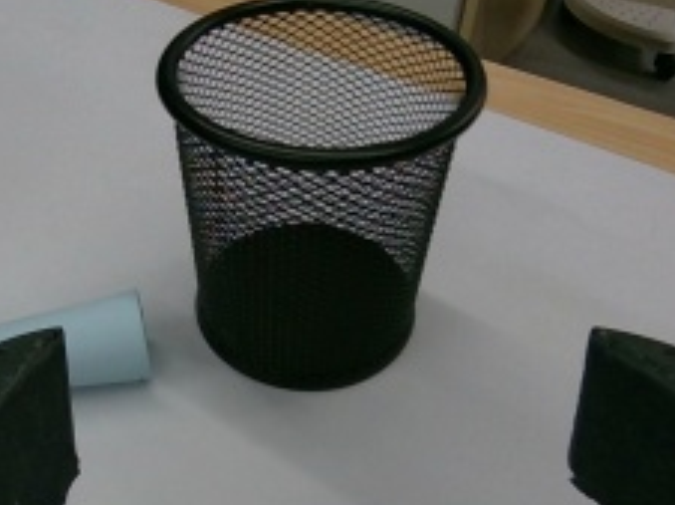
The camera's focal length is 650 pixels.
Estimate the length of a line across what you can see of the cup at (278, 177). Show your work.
Real span ≈ 7.7 cm
Endpoints: (178, 145), (431, 226)
Span in the image = √((431 - 178)² + (226 - 145)²) = 266 px
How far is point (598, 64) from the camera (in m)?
1.665
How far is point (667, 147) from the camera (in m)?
0.362
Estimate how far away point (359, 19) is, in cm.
20.2
